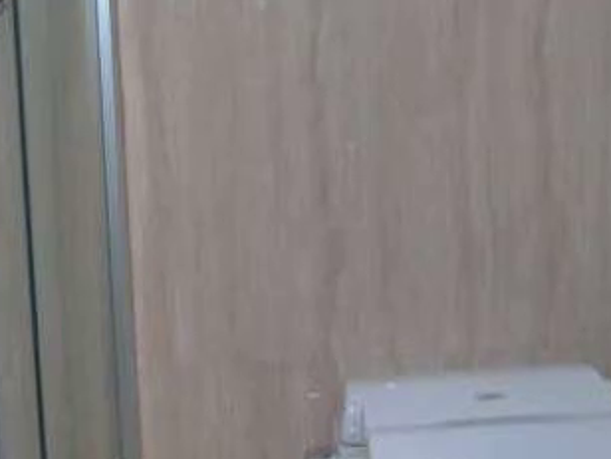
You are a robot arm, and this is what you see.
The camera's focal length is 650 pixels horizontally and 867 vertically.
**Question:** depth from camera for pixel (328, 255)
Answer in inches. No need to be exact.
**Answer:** 45 in

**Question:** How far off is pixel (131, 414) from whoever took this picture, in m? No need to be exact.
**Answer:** 1.13 m

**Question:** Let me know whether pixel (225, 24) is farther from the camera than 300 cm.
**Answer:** nope

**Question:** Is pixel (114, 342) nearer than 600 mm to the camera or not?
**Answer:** nope

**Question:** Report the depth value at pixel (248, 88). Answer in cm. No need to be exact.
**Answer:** 114 cm

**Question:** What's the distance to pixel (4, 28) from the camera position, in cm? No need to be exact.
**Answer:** 109 cm

